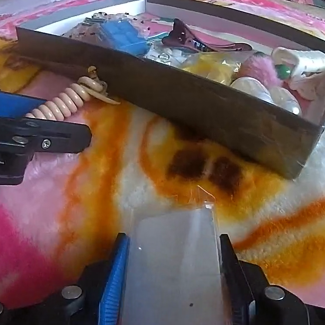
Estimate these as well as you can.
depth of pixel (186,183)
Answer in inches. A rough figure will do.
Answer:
approx. 6 in
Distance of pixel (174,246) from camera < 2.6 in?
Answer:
nope
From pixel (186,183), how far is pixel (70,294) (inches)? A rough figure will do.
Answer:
approx. 4 in
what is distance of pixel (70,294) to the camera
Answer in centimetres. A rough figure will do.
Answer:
approx. 7 cm
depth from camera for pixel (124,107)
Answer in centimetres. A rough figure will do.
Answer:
approx. 19 cm
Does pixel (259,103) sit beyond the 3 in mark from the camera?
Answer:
yep
